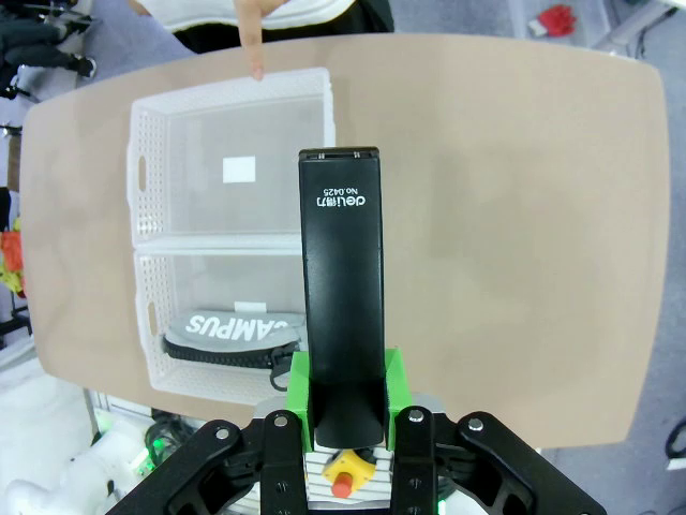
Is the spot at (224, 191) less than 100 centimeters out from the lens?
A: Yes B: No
A
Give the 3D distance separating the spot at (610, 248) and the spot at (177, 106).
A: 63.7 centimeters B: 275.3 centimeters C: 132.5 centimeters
A
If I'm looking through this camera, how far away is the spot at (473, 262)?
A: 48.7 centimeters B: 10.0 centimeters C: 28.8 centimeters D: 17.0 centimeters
A
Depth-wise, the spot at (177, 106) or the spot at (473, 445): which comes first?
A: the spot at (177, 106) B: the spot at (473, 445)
B
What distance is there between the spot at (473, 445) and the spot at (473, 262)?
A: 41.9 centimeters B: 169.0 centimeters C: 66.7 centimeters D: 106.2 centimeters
A
